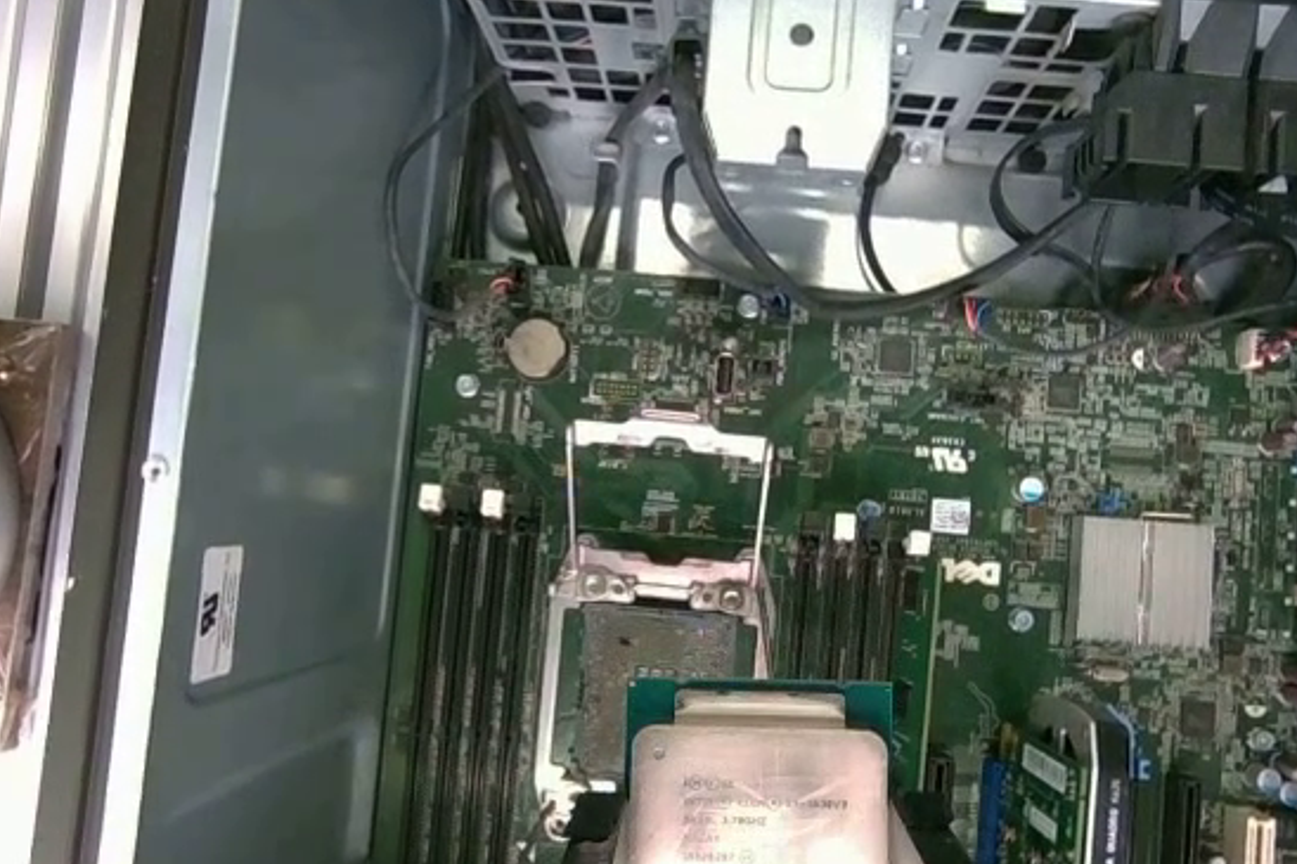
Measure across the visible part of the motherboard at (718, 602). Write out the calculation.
Physical span: about 30.1 cm
Endpoints: (398, 592), (1290, 620)
Span in the image = sqrt((1290 - 398)^2 + (620 - 592)^2) = 892 px
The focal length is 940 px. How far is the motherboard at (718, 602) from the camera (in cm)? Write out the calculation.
Depth = focal length * physical span / span in the image = 940 * 30.1 / 892 = 31.7 cm
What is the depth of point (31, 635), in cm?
34.1
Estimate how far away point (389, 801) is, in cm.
31.4
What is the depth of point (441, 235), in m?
0.34
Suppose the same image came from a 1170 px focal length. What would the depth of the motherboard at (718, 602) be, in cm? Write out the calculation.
Depth = focal length * physical span / span in the image = 1170 * 30.1 / 892 = 39.5 cm
